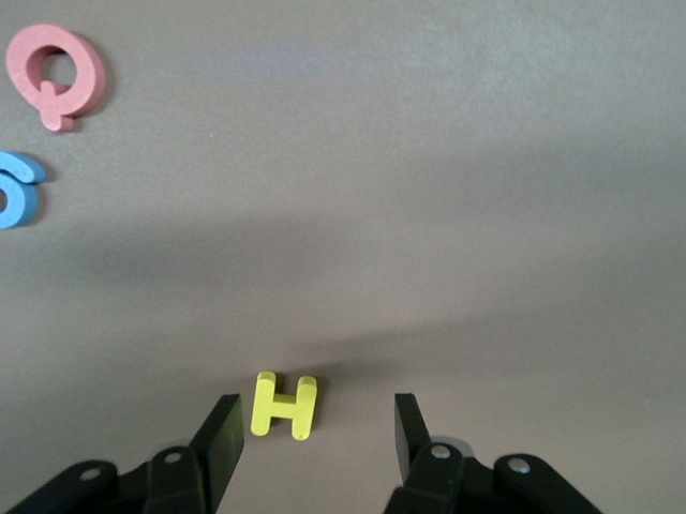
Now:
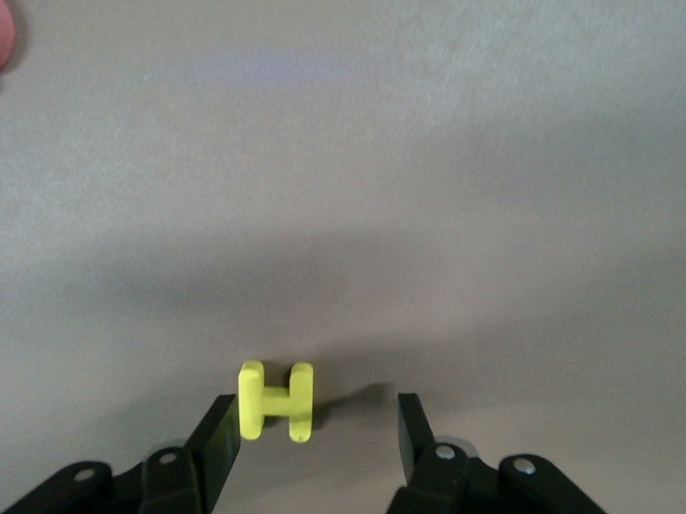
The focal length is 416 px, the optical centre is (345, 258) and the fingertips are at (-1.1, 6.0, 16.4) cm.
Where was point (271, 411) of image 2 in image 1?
[277, 413]
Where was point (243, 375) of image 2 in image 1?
[257, 383]
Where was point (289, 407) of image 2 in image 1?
[294, 411]
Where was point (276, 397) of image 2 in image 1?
[282, 402]
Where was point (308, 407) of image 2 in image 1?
[310, 411]
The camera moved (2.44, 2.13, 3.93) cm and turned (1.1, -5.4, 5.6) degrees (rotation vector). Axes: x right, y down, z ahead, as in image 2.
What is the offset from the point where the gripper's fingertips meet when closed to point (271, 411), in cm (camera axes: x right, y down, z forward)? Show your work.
Match in image 1: (277, 413)
Lens distortion: small
With the camera's turn undone = (277, 413) rotated by (-1.1, 5.4, -5.6) degrees = (332, 425)
Disparity in x = 332 - 271 = 61 px
Pixels from centre = 332 - 345 = -13 px
Depth = (focal length · move right - pixels from centre · move ahead) / disparity = (416 · 2.44 - (-13) · 3.93) / 61 = (1015.04 - (-51.09)) / 61 = 1066.13 / 61 = 17.5 cm
Right of the camera = (x - centre x) · depth / focal length = (271 - 345) · 17.5 / 416 = -3.1 cm
Down from the camera = (y - centre y) · depth / focal length = (411 - 258) · 17.5 / 416 = 6.4 cm
From the fingertips = (right, down, depth) - fingertips = (-3.1, 6.4, 17.5) - (-1.1, 6.0, 16.4) = (-2.0, 0.4, 1.1) cm
If I closed now, would that point be between the fingertips? maybe
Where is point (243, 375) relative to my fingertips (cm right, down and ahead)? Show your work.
Match in image 1: (257, 383)
Lens distortion: small
With the camera's turn undone = (257, 383) rotated by (-1.1, 5.4, -5.6) degrees = (310, 396)
Disparity in x = 310 - 243 = 67 px
Pixels from centre = 310 - 345 = -35 px
Depth = (focal length · move right - pixels from centre · move ahead) / disparity = (416 · 2.44 - (-35) · 3.93) / 67 = (1015.04 - (-137.55)) / 67 = 1152.59 / 67 = 17.2 cm
Right of the camera = (x - centre x) · depth / focal length = (243 - 345) · 17.2 / 416 = -4.2 cm
Down from the camera = (y - centre y) · depth / focal length = (375 - 258) · 17.2 / 416 = 4.8 cm
From the fingertips = (right, down, depth) - fingertips = (-4.2, 4.8, 17.2) - (-1.1, 6.0, 16.4) = (-3.1, -1.2, 0.8) cm
If I closed now, would that point be between the fingertips? maybe
